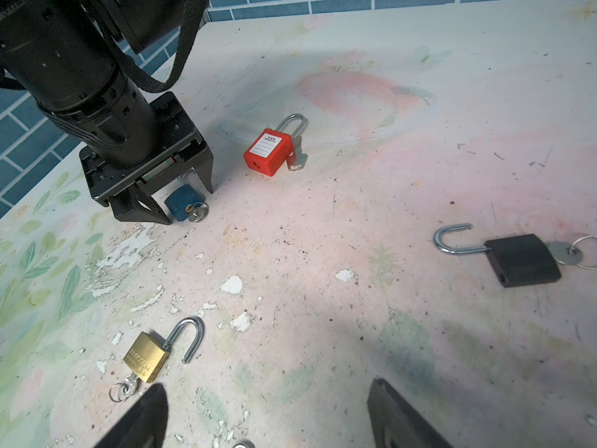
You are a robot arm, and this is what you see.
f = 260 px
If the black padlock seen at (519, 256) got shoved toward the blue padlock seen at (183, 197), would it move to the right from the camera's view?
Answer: no
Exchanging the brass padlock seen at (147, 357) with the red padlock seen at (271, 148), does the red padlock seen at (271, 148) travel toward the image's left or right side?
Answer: left
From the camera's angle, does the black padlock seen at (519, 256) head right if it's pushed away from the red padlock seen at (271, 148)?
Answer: yes
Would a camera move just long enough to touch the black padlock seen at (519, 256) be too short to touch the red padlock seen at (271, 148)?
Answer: yes
